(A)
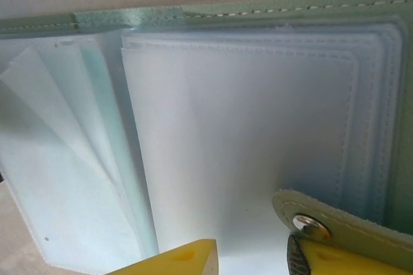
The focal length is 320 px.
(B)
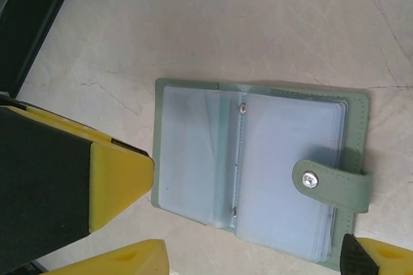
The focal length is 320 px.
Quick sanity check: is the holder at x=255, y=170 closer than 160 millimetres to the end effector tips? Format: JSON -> {"estimate": true}
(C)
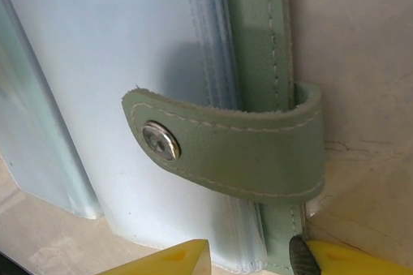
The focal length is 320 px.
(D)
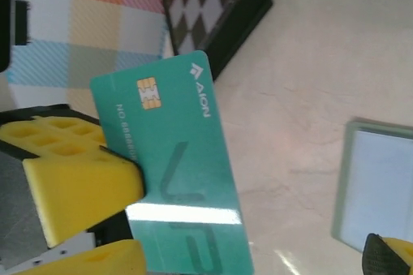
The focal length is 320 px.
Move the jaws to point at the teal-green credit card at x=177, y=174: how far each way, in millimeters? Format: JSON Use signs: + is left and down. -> {"left_mm": 29, "down_mm": -6}
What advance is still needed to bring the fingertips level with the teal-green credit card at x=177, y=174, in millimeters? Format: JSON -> {"estimate_mm": 33}
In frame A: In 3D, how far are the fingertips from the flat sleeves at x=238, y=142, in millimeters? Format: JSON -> {"estimate_mm": 35}
